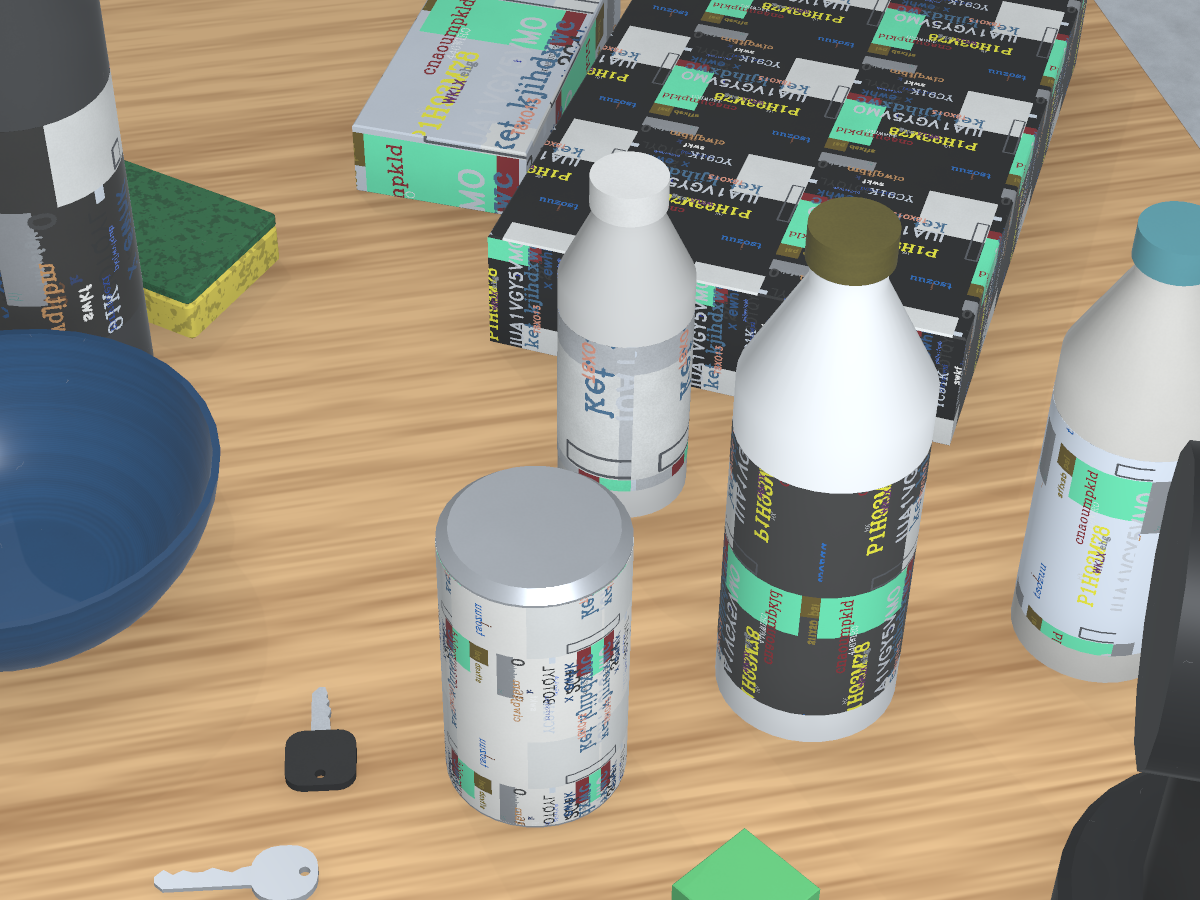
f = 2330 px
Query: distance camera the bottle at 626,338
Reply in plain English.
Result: The bottle at 626,338 appears at a camera distance of 88.4 centimetres.
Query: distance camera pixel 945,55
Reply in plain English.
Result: Pixel 945,55 appears at a camera distance of 109.5 centimetres.
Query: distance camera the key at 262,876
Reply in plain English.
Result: The key at 262,876 appears at a camera distance of 81.0 centimetres.
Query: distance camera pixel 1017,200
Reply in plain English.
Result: Pixel 1017,200 appears at a camera distance of 103.3 centimetres.
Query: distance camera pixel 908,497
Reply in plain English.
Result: Pixel 908,497 appears at a camera distance of 79.2 centimetres.
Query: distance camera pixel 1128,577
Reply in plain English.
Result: Pixel 1128,577 appears at a camera distance of 84.7 centimetres.
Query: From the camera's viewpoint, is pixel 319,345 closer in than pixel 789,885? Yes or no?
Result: no
